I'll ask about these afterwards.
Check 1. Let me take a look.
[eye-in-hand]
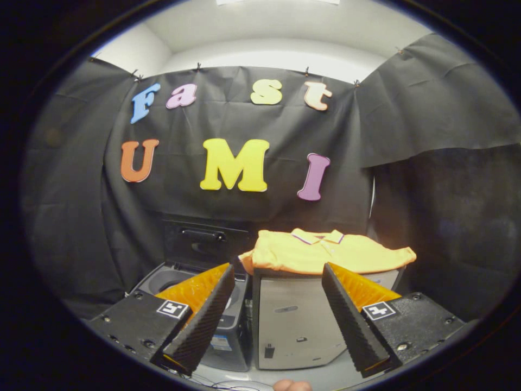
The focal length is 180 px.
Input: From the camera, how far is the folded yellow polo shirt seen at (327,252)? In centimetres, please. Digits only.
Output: 41.1
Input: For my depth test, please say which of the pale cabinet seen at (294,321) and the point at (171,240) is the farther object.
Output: point at (171,240)
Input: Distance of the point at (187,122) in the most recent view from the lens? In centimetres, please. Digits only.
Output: 89.3
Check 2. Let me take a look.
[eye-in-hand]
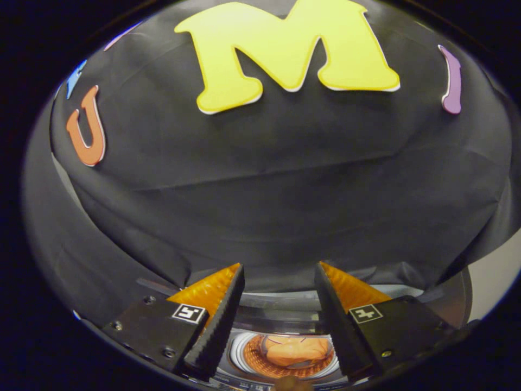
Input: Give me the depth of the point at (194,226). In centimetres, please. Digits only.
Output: 54.6
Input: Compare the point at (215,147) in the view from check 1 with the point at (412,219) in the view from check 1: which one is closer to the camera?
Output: point at (412,219) in the view from check 1
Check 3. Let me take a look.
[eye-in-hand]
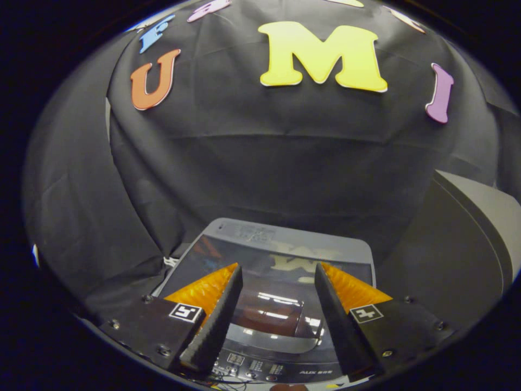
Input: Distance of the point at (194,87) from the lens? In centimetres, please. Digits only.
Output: 30.2
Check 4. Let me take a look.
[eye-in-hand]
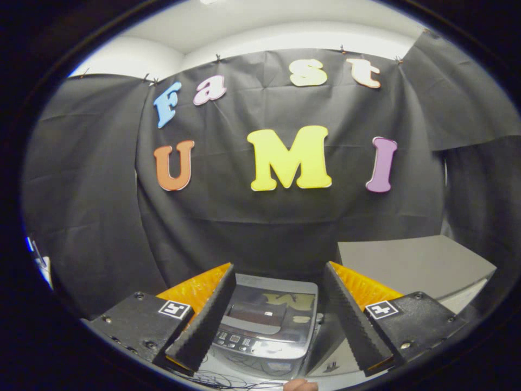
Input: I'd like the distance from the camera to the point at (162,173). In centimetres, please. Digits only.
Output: 47.5
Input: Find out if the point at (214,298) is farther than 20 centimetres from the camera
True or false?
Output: false
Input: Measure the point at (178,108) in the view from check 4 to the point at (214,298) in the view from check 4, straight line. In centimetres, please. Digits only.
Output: 57.1
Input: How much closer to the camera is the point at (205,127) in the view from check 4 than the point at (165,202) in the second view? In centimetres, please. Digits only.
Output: 8.1
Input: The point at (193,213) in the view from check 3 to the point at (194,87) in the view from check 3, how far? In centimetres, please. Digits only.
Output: 42.8
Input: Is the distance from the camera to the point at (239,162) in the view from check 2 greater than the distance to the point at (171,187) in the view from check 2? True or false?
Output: false
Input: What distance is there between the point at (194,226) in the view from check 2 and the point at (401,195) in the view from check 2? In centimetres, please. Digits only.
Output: 64.3
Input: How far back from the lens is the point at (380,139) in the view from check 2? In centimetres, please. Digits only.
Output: 28.2
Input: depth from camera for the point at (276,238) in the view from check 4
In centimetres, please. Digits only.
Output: 42.2
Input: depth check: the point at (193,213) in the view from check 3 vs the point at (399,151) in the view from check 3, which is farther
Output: point at (193,213) in the view from check 3
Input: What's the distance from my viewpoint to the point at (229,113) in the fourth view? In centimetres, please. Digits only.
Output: 39.7
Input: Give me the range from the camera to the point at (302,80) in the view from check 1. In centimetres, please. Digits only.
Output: 92.3
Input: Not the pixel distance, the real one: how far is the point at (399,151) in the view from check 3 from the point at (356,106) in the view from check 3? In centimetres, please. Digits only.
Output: 14.3
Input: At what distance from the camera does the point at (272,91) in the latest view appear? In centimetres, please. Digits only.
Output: 35.3
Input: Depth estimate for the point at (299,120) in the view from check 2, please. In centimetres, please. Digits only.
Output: 28.5
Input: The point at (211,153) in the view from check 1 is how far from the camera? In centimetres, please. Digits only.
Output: 89.0
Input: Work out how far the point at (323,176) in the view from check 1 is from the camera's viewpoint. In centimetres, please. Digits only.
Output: 93.3
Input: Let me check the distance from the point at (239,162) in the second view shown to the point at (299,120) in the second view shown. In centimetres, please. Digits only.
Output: 16.1
